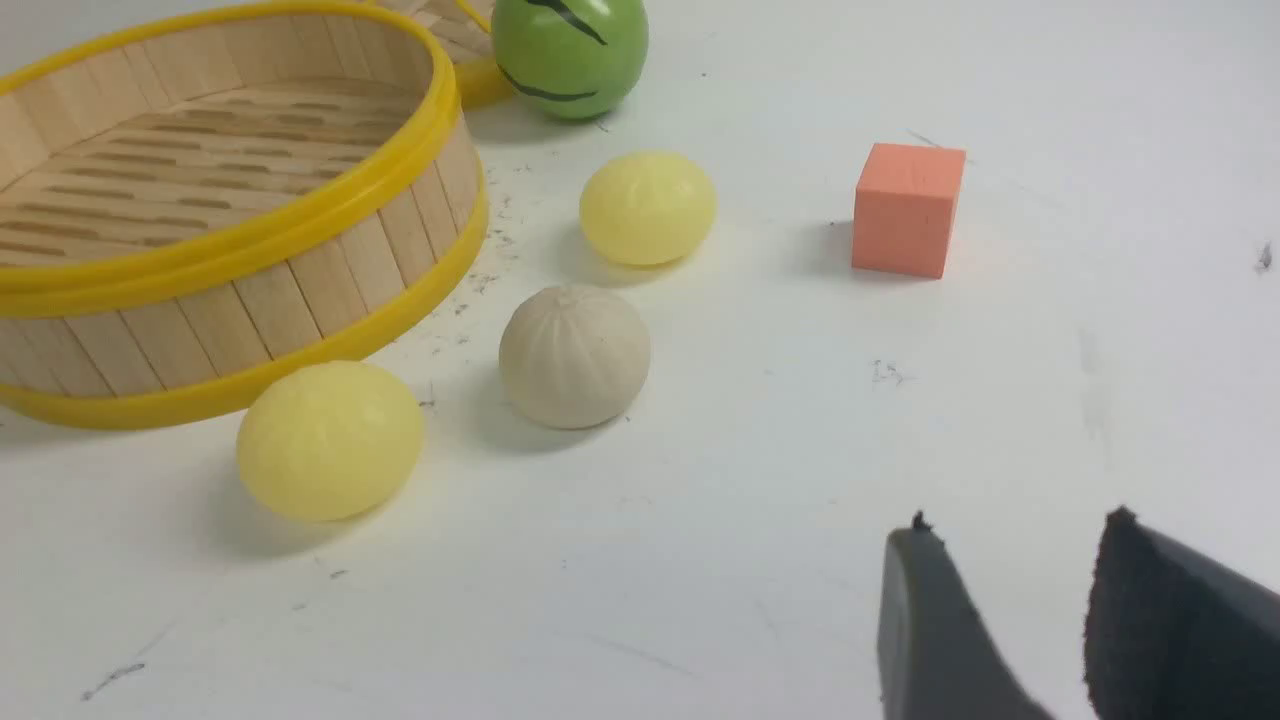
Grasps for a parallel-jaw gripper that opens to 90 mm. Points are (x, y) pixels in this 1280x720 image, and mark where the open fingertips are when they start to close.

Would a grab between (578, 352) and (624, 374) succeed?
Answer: No

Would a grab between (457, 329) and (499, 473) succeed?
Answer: No

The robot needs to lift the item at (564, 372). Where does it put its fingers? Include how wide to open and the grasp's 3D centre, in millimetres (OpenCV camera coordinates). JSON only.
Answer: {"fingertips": [[473, 446], [688, 332]], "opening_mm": 86, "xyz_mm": [-25, 4, 309]}

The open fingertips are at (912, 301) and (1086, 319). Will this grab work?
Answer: No

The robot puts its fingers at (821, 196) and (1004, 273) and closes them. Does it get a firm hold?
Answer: Yes

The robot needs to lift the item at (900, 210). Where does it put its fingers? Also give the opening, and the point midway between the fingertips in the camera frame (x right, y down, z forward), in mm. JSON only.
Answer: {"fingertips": [[833, 223], [983, 239]], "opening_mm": 57, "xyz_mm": [96, -56, 354]}

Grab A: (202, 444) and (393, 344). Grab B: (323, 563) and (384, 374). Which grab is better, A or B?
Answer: B

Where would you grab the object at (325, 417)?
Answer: [[224, 521], [454, 406]]

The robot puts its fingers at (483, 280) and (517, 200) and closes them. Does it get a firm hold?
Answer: No

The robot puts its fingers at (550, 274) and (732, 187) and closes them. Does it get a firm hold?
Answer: Yes

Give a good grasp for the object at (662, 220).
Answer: [[559, 217], [747, 257]]

